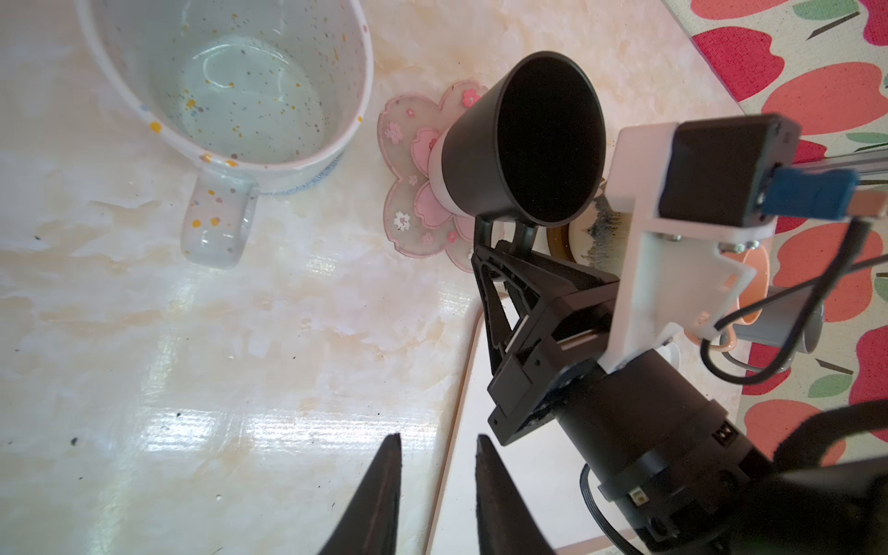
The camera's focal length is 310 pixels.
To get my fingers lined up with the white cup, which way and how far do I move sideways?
left: 11.4cm

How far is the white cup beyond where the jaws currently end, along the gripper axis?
about 15.8cm

